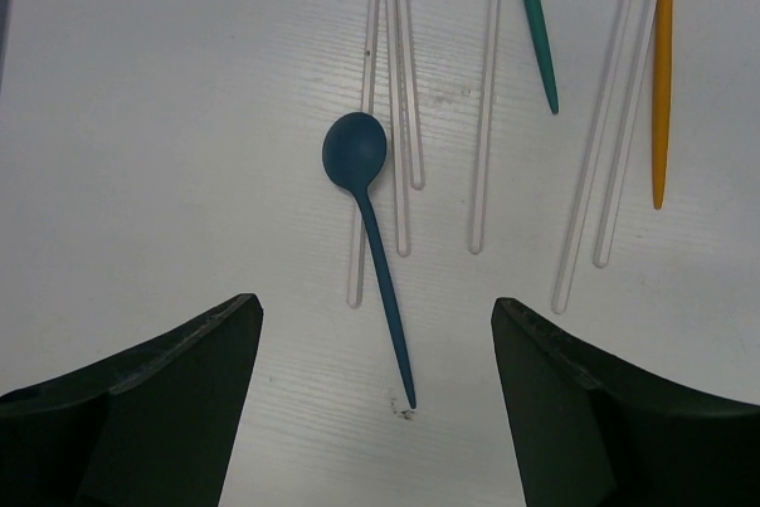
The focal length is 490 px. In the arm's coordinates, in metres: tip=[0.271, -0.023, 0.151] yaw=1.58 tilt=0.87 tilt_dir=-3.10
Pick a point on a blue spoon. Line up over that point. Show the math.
Blue spoon: at (355, 145)
Going straight down, the gripper lands at: (395, 277)
Gap right in the image ≈ -0.021 m
Gap up in the image ≈ 0.074 m
Image right, in the arm's axes = (cos(yaw), sin(yaw)) = (cos(1.58), sin(1.58)) = (-0.009, 1.000)
Image up, in the arm's axes = (-sin(yaw), cos(yaw)) = (-1.000, -0.009)
Move = gap right × image right + gap up × image up = -0.021 × (-0.009, 1.000) + 0.074 × (-1.000, -0.009) = (-0.074, -0.022) m
Goal = tip + move = (0.271, -0.023) + (-0.074, -0.022) = (0.197, -0.045) m
Length of the move = √((-0.074)² + (-0.022)²) = 0.077 m
Already lined up (within 0.02 m)? 0.077 ≥ 0.02, so no
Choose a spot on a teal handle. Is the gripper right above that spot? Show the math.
Teal handle: at (369, 218)
Going straight down, the gripper lands at: (395, 277)
Gap right in the image ≈ -0.015 m
Gap up in the image ≈ 0.034 m
Image right, in the arm's axes = (cos(yaw), sin(yaw)) = (cos(1.58), sin(1.58)) = (-0.009, 1.000)
Image up, in the arm's axes = (-sin(yaw), cos(yaw)) = (-1.000, -0.009)
Move = gap right × image right + gap up × image up = -0.015 × (-0.009, 1.000) + 0.034 × (-1.000, -0.009) = (-0.034, -0.015) m
Goal = tip + move = (0.271, -0.023) + (-0.034, -0.015) = (0.237, -0.038) m
Length of the move = √((-0.034)² + (-0.015)²) = 0.037 m
Lined up (within 0.02 m)? 0.037 ≥ 0.02, so no
